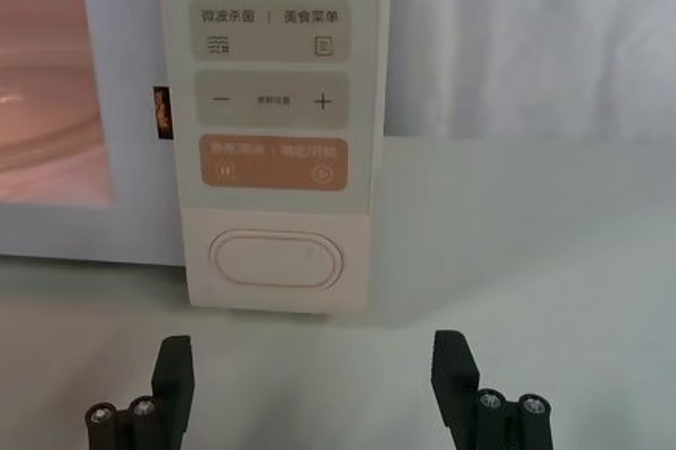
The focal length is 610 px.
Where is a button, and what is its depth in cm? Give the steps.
Pixel: (277, 259)
Opposite edges: (211, 256), (342, 262)
Apparent size = √((342 − 211)² + (262 − 256)²) = 131 px
True size ≈ 5.6 cm
Depth = focal length × true size ÷ apparent size = 610 × 5.6 ÷ 131 = 26.1 cm
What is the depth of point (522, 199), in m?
0.389
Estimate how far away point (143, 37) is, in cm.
22.7
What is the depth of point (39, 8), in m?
0.542
